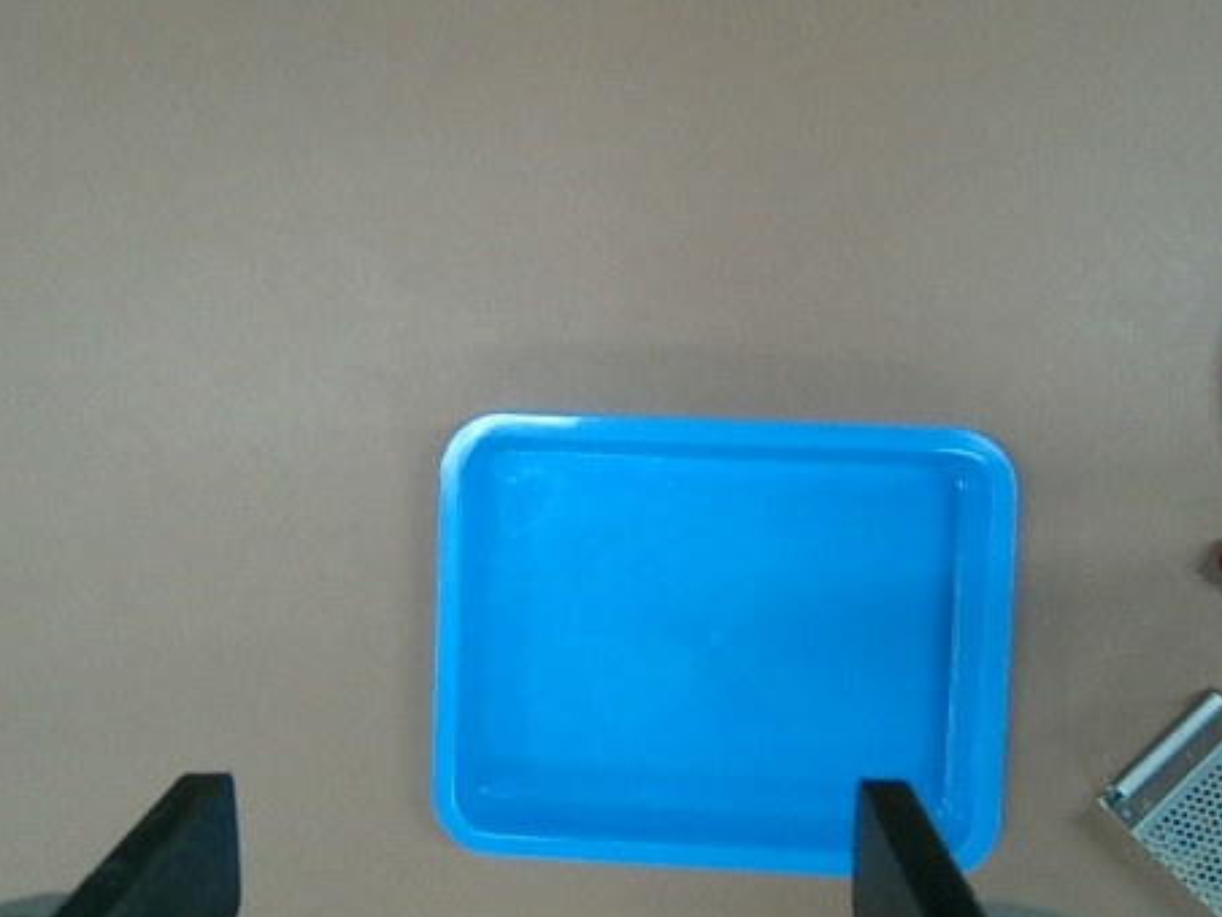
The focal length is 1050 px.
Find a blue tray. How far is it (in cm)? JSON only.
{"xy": [725, 634], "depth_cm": 63.8}
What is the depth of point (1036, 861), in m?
0.634
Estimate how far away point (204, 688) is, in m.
0.656
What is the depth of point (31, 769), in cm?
66.3
